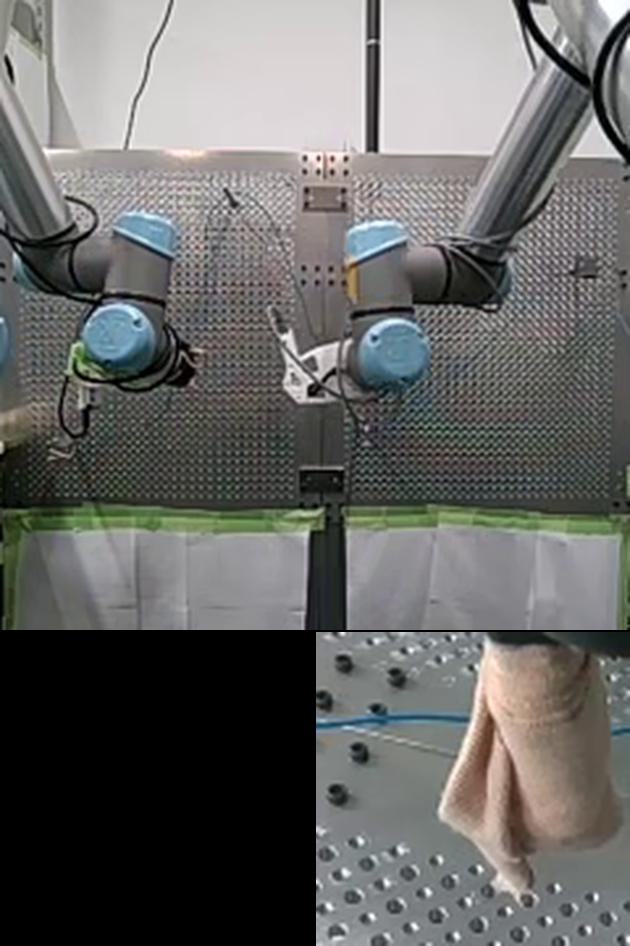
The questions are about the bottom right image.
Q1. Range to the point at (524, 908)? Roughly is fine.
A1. 0.49 metres

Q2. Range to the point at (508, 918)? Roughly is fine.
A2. 0.49 metres

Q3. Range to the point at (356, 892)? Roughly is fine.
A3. 0.50 metres

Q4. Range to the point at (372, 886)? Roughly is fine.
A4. 0.50 metres

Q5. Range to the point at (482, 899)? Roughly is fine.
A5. 0.49 metres

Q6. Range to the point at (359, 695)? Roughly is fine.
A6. 0.58 metres

